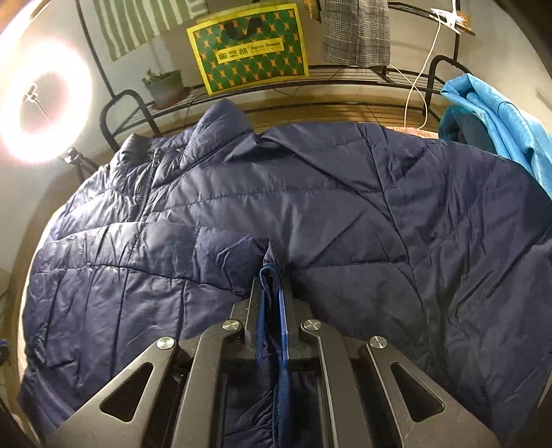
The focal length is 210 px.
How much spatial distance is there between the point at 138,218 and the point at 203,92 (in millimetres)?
693

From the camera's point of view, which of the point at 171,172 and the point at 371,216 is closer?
the point at 371,216

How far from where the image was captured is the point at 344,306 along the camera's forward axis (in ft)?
0.378

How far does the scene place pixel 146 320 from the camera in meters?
0.109

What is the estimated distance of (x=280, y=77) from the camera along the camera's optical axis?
0.549 meters

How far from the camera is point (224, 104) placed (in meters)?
0.218

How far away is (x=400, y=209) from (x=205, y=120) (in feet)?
0.697

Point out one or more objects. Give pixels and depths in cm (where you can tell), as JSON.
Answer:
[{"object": "light blue garment", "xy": [497, 114]}, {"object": "bright ring light", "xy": [45, 103]}, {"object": "small potted plant", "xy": [164, 86], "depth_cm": 58.9}, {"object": "thin blue drawcord", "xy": [264, 276], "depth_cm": 12.2}, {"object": "navy quilted jacket", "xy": [276, 207], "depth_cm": 16.0}, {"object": "black wire rack", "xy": [345, 78]}]

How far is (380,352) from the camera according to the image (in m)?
0.063

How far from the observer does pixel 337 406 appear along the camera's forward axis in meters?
0.042

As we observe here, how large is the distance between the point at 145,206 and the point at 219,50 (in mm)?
594

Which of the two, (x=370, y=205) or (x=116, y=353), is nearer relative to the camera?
(x=116, y=353)

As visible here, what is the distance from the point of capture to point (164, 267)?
13.0 centimetres

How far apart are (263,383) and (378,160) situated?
0.181 metres

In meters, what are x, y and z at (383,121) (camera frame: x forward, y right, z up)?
(0.771, 0.489, 0.481)

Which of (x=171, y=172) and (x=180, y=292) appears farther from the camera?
(x=171, y=172)

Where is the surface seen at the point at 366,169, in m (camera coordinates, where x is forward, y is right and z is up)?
(0.158, 0.076, 0.049)

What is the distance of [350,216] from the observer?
0.470 feet
